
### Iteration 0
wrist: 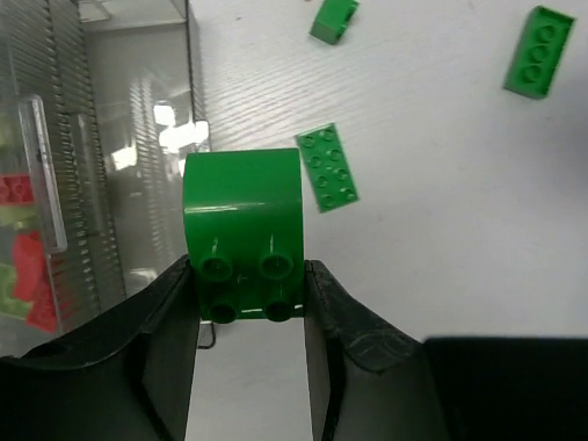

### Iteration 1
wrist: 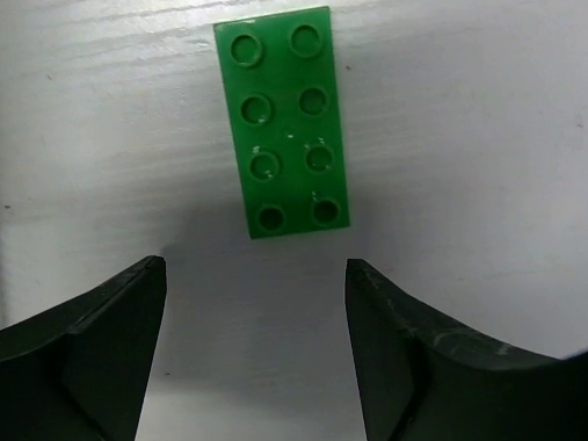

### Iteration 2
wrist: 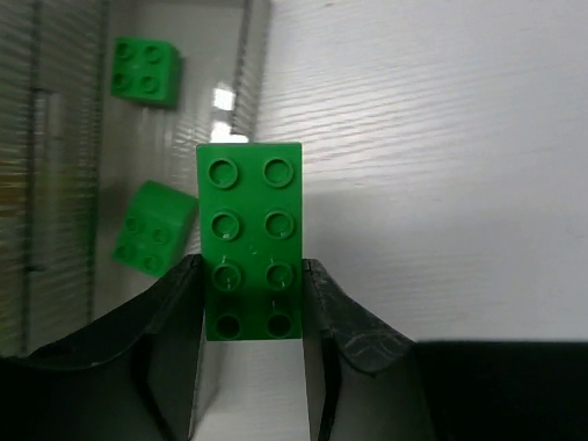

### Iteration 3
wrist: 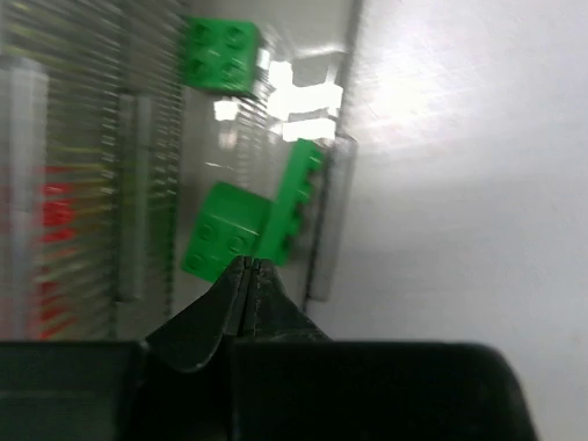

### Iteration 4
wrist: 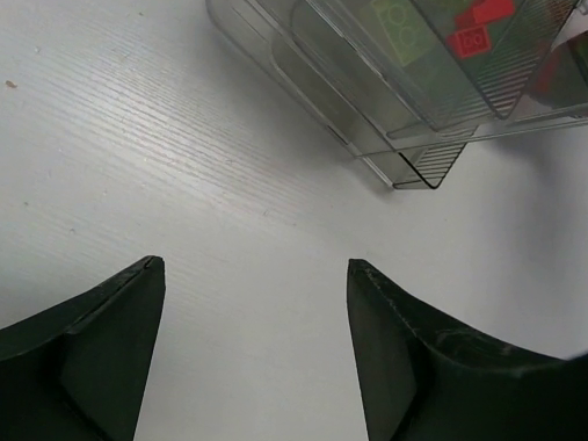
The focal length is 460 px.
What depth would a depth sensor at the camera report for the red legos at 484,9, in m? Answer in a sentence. The range from the camera to the red legos at 484,9 is 0.284 m.
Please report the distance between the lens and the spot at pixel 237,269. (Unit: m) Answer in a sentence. The spot at pixel 237,269 is at a depth of 0.356 m.
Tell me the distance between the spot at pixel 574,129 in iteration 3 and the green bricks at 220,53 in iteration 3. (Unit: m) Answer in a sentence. The Euclidean distance from the spot at pixel 574,129 in iteration 3 to the green bricks at 220,53 in iteration 3 measures 0.171 m.
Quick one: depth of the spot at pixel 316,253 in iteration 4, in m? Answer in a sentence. The distance between the lens and the spot at pixel 316,253 in iteration 4 is 0.381 m.
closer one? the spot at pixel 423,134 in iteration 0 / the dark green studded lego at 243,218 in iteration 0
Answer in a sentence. The spot at pixel 423,134 in iteration 0 and the dark green studded lego at 243,218 in iteration 0 differ in depth, and the closer of them is the dark green studded lego at 243,218 in iteration 0.
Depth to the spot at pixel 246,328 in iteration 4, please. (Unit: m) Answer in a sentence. Seen from the camera, the spot at pixel 246,328 in iteration 4 lies at a depth of 0.360 m.
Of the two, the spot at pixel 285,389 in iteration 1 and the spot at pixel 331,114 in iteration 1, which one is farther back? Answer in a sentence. Between the spot at pixel 285,389 in iteration 1 and the spot at pixel 331,114 in iteration 1, the object deeper in the scene is the spot at pixel 285,389 in iteration 1.
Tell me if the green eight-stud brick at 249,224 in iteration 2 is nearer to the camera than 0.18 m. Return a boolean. True
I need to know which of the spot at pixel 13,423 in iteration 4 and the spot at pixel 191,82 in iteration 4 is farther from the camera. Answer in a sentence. Checking the spot at pixel 13,423 in iteration 4 against the spot at pixel 191,82 in iteration 4, the farther from the camera turns out to be the spot at pixel 191,82 in iteration 4.
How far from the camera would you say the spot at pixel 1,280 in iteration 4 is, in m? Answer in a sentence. Measured from the camera, the spot at pixel 1,280 in iteration 4 is 0.293 m away.
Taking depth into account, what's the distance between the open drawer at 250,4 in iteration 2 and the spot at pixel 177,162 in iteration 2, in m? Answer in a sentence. As the crow flies, the open drawer at 250,4 in iteration 2 to the spot at pixel 177,162 in iteration 2 is 0.103 m.
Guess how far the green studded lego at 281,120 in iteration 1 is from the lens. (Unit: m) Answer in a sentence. The distance between the lens and the green studded lego at 281,120 in iteration 1 is 0.131 m.
